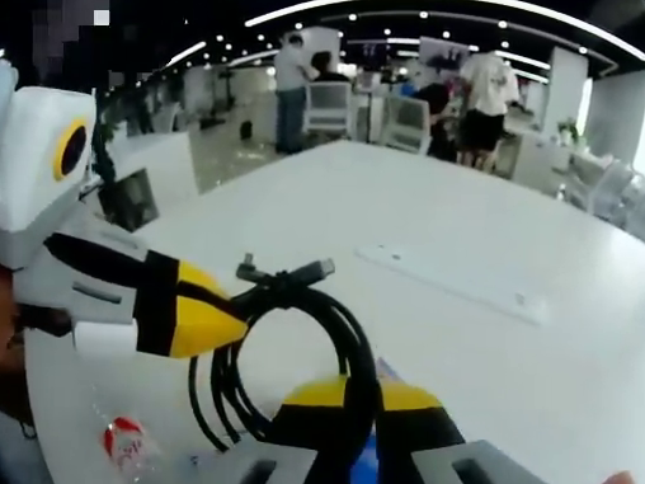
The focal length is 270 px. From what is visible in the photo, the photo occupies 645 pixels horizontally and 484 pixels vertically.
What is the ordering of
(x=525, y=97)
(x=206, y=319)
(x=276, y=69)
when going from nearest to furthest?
(x=206, y=319), (x=276, y=69), (x=525, y=97)

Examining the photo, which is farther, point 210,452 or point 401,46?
point 401,46

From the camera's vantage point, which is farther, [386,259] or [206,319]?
[386,259]

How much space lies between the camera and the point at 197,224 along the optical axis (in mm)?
510

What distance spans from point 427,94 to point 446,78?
656 millimetres

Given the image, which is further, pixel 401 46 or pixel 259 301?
pixel 401 46

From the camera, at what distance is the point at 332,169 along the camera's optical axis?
0.728 m

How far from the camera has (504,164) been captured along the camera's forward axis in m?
2.331

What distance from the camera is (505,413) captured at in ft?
0.573

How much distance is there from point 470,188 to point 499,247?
0.925 feet

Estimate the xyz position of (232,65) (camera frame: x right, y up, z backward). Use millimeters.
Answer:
(-1872, 3450, -4260)

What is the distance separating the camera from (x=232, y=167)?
331.9cm

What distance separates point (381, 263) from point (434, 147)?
2.235 m

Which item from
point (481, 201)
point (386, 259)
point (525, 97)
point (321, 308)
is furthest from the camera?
point (525, 97)

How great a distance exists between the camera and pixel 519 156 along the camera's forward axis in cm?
212.7

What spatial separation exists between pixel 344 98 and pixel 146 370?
2708mm

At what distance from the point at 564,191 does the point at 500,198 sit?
7.540 feet

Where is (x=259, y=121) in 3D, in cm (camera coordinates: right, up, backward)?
(-118.4, 217.1, -444.8)

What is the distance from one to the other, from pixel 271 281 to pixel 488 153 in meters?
2.650

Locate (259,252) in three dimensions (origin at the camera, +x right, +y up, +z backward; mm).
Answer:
(-99, -15, -418)

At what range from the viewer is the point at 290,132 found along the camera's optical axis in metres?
3.346

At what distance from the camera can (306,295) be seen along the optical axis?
0.484 ft

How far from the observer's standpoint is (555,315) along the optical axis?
26.1 cm
